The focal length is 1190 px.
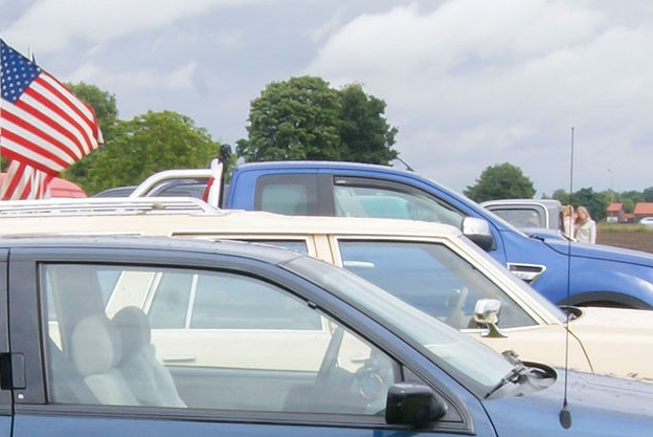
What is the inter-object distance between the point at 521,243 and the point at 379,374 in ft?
16.2

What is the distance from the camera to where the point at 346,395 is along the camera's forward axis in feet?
12.3

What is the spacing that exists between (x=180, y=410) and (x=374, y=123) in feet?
246

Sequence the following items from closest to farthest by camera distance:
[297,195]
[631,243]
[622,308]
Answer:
[622,308], [297,195], [631,243]

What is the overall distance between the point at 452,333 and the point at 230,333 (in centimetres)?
95

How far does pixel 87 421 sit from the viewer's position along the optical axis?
3.65 metres

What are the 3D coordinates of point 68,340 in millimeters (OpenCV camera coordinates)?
(-839, 395, 3804)

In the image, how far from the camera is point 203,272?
3.92 m

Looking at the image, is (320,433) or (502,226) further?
(502,226)

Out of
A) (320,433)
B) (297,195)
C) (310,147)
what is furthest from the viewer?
(310,147)

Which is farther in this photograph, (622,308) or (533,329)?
(622,308)

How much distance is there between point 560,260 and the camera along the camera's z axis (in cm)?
836

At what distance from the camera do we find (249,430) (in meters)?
3.64

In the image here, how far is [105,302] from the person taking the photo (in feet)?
12.7

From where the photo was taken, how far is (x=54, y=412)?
3.67 metres

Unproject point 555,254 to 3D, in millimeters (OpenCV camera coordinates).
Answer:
(1578, 249, 8401)

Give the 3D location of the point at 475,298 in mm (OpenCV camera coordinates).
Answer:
(742, 400, 6034)

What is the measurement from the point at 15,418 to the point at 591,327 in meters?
3.09

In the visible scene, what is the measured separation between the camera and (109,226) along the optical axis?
6.10m

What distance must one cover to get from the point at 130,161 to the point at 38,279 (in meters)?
44.6

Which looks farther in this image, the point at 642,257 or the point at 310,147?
the point at 310,147

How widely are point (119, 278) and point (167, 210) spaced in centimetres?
257

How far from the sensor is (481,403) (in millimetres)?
3733
